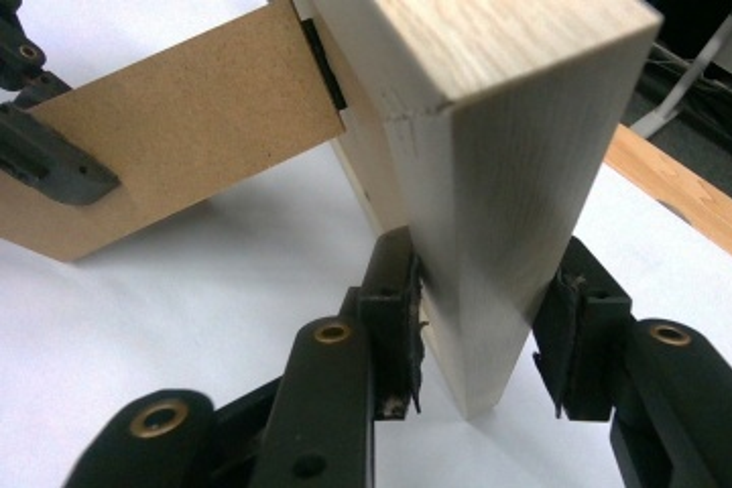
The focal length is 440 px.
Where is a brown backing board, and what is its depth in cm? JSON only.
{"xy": [188, 123], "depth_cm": 17.2}
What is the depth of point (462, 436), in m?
0.204
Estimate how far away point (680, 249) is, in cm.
31.0
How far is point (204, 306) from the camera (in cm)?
21.4
